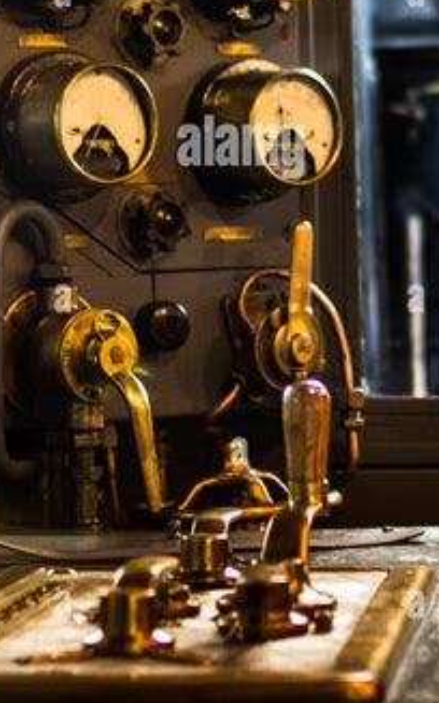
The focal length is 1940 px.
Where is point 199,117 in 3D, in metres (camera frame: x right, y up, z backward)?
(-0.04, 0.44, -3.59)

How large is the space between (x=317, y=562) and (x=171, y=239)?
1.12 meters

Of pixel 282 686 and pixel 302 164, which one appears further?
pixel 302 164

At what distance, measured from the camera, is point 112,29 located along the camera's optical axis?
11.5 feet

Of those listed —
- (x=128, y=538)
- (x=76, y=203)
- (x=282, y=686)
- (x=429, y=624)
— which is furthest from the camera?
(x=76, y=203)

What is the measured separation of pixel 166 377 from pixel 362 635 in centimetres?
166

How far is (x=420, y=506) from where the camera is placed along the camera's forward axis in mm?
4032

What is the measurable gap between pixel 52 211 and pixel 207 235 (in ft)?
1.14

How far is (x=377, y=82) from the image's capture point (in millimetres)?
7265

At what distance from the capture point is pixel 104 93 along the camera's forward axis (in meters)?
3.39

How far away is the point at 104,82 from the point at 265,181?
39cm

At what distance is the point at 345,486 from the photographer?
4.01 meters

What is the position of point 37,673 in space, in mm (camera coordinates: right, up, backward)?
(-171, -302, -1850)

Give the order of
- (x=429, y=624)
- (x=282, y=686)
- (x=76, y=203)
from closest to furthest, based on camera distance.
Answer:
(x=282, y=686)
(x=429, y=624)
(x=76, y=203)

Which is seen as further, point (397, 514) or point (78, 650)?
point (397, 514)

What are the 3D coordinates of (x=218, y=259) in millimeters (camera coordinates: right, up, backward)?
(-2, 175, -3660)

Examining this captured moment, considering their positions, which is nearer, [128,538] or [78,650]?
[78,650]

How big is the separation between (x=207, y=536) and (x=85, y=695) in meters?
0.51

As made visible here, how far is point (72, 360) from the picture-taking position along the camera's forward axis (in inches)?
127

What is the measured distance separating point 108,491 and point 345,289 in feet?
2.86

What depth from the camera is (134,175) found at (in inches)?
137

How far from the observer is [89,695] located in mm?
1814

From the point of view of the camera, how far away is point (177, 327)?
3.56 meters
